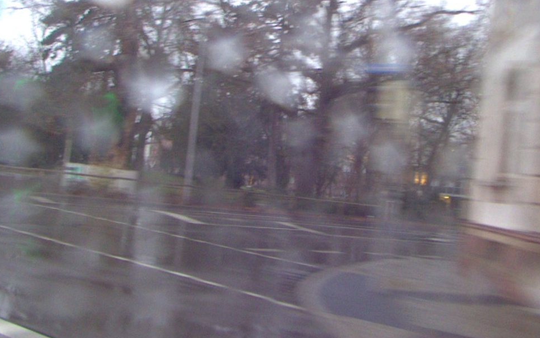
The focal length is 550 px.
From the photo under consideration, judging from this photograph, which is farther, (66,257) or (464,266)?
(464,266)

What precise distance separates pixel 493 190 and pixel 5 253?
858 cm

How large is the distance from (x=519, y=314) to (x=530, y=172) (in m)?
2.21

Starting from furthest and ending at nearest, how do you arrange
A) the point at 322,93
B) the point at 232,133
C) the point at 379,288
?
the point at 232,133 → the point at 322,93 → the point at 379,288

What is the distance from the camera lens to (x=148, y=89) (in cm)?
3832

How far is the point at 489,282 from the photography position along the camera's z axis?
32.5 ft

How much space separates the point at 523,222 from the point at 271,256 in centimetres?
531

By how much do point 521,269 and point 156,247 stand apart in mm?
6627

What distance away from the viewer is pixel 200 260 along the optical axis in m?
10.1

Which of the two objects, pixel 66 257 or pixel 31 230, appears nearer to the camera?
pixel 66 257

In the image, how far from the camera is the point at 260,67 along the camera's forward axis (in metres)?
29.5

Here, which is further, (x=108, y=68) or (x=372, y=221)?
(x=108, y=68)

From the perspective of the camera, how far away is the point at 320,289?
8654 millimetres

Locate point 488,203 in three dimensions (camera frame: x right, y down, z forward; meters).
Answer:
(4.33, 0.65, 10.81)

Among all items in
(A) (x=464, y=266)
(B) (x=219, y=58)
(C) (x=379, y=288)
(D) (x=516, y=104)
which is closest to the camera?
(C) (x=379, y=288)

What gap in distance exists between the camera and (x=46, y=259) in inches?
324

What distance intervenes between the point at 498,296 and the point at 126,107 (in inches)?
1084

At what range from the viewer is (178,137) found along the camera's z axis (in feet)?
141

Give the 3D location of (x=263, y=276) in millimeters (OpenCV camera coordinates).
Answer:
(-103, 1734, 9230)

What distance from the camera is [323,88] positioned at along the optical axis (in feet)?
105

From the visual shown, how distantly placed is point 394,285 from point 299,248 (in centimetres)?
2180

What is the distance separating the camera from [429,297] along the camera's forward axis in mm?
8405

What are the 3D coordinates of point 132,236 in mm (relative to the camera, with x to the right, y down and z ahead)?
(-2991, 1426, 12217)
